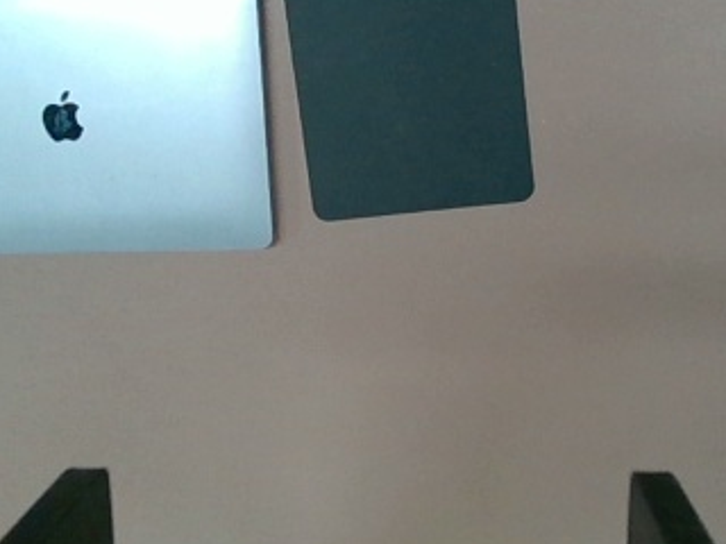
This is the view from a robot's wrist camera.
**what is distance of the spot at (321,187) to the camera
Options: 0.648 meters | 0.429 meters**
0.648 meters

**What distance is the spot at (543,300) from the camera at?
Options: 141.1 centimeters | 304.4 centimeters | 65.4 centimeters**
65.4 centimeters

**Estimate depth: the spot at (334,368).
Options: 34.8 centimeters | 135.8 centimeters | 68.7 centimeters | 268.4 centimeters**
68.7 centimeters

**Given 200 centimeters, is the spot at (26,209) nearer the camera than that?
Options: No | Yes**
Yes

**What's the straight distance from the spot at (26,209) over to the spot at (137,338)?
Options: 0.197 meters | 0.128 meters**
0.128 meters

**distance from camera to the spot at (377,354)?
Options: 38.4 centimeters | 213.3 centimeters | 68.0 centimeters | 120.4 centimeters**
68.0 centimeters

